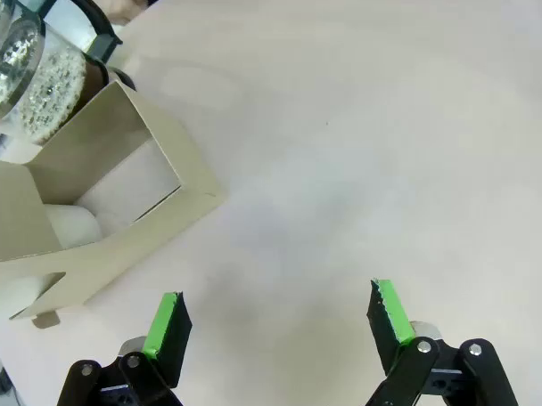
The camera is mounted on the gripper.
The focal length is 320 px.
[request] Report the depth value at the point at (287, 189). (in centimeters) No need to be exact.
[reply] 24
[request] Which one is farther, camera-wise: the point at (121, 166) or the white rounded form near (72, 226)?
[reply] point at (121, 166)
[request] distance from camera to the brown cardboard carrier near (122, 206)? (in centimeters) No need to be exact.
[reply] 26
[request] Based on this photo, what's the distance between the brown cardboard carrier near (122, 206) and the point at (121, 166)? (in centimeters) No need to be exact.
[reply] 3
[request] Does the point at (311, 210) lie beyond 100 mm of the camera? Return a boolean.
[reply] true
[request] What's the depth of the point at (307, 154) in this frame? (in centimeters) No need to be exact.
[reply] 24
